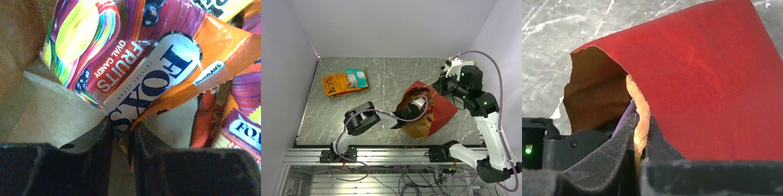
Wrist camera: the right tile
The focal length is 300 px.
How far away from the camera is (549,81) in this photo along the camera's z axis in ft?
1.773

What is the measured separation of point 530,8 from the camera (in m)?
0.576

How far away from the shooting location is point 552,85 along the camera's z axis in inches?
21.19

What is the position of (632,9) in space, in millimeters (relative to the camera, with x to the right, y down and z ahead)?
(-36, -160, 535)

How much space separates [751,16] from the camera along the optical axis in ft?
1.240

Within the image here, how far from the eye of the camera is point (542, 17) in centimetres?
56.7

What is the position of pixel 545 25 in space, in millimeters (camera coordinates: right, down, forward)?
(-204, -138, 563)

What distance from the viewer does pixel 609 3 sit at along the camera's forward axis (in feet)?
1.790

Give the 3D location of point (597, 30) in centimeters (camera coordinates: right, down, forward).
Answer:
(-10.0, -12.4, 54.0)

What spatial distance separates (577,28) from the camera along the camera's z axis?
549 millimetres

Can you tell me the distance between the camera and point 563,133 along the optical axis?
1.701 feet

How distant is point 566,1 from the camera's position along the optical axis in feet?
1.848
